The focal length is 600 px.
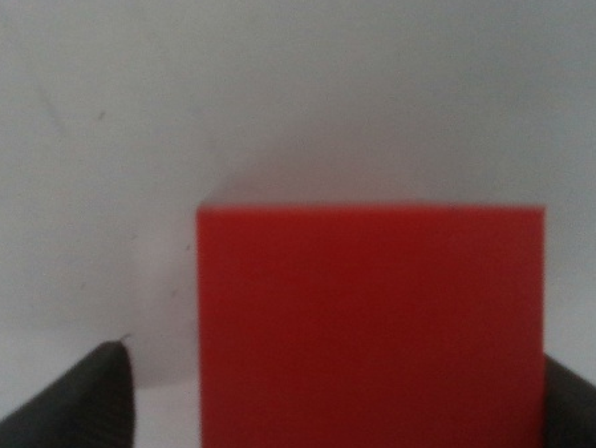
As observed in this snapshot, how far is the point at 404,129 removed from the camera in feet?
0.434

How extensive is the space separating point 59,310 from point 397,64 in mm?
89

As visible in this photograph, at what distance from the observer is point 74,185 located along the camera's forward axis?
12.4 cm

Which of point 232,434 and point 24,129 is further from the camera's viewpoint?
point 24,129

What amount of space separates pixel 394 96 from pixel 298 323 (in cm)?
6.0

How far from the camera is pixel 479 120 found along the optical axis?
135 mm

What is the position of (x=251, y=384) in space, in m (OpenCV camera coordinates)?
(-0.007, 0.026, 0.097)

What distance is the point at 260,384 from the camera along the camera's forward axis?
97mm

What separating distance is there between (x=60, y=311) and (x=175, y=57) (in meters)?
0.058

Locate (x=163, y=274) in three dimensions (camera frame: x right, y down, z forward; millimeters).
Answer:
(-28, 11, 127)

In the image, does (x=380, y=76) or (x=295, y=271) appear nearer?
(x=295, y=271)

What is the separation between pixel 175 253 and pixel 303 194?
30mm

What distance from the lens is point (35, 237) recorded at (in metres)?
0.123

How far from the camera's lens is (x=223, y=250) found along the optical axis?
3.78 inches

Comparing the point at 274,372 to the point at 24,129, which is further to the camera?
the point at 24,129

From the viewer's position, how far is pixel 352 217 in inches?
3.85

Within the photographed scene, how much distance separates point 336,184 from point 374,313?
0.040 meters

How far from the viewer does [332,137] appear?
130 millimetres

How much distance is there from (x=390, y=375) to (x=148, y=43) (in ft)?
0.267

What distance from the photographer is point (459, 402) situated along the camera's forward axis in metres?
0.098

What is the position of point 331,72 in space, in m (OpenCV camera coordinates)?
(0.007, -0.033, 0.129)
